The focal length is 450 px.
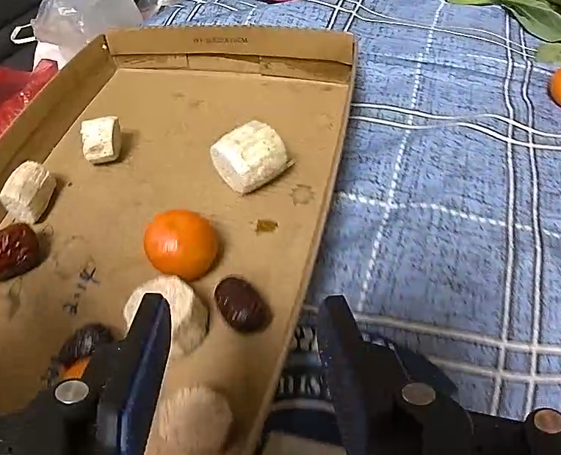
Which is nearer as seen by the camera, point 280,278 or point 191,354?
point 191,354

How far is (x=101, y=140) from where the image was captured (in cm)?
24.8

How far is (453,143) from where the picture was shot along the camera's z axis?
0.842 feet

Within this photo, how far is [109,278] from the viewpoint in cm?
21.5

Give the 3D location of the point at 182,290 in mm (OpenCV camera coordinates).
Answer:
(-40, 27, 184)

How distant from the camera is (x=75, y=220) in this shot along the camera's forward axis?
0.791 feet

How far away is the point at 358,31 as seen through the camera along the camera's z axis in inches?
13.94

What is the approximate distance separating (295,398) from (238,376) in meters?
0.026

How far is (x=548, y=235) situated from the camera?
211 mm

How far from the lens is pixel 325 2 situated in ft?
1.214

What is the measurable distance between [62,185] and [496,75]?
1.041 feet

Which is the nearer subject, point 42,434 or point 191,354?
point 42,434

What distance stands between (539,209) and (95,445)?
9.38 inches

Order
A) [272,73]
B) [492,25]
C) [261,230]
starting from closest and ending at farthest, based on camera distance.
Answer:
[261,230], [272,73], [492,25]

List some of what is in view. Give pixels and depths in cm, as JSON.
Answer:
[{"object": "pale block", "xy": [28, 190], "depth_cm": 23.0}, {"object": "red date", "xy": [4, 252], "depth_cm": 20.5}, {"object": "orange", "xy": [180, 244], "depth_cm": 19.6}, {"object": "dark date", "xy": [242, 304], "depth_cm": 18.7}]

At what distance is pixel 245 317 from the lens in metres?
0.186

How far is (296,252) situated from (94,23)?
62.8 cm

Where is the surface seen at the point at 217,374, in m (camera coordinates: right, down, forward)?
(-0.026, 0.062, 0.182)
